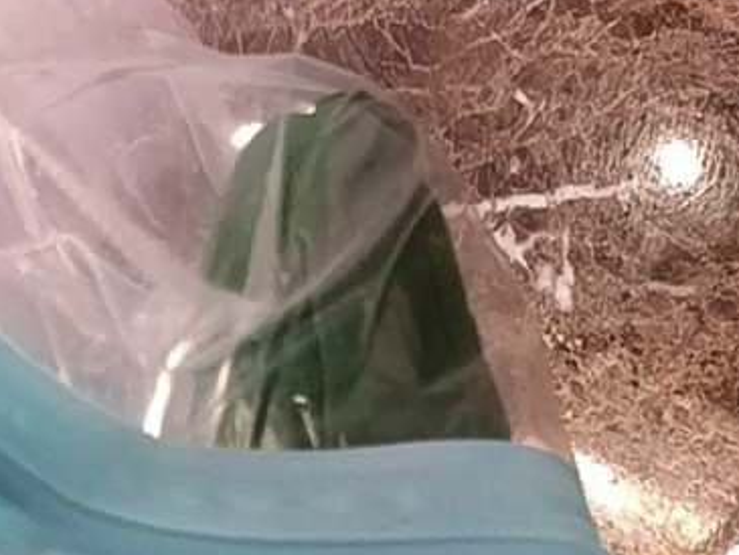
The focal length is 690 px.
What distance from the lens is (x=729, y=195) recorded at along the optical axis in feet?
0.620

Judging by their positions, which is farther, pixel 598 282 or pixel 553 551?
pixel 598 282

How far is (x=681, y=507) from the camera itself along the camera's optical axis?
0.641 ft

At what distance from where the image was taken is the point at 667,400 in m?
0.203

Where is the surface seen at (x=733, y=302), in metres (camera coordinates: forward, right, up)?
(0.187, 0.109, -0.007)

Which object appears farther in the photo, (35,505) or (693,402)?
(693,402)

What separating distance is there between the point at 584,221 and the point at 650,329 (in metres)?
0.045

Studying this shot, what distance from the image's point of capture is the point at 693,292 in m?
0.198

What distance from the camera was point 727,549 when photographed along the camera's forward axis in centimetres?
18.1

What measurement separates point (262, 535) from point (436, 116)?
0.787 ft

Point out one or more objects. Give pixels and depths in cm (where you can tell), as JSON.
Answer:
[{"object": "bag", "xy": [9, 161]}, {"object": "zipper strip", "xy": [231, 515], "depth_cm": 7.0}]

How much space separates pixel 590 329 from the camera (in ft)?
0.744

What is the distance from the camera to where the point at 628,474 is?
211 mm

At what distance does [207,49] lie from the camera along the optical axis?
17.75 inches

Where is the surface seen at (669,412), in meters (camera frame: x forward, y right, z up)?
(0.202, 0.094, -0.042)

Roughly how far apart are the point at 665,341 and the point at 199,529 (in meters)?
0.176

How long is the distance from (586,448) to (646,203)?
0.085m
